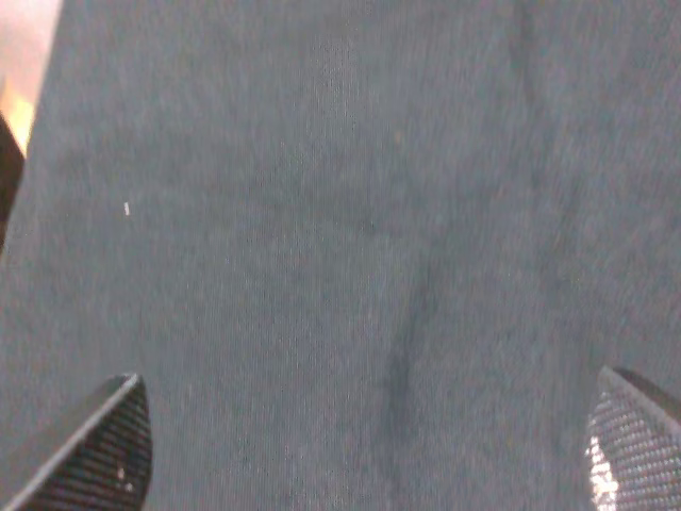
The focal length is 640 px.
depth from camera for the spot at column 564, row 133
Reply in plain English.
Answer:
As far as I can tell, the spot at column 564, row 133 is 39.9 centimetres from the camera.
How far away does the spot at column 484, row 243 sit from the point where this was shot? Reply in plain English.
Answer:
Along the camera's viewing axis, the spot at column 484, row 243 is 37.8 centimetres out.
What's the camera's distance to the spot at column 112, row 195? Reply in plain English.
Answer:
The spot at column 112, row 195 has a depth from the camera of 39.8 centimetres.
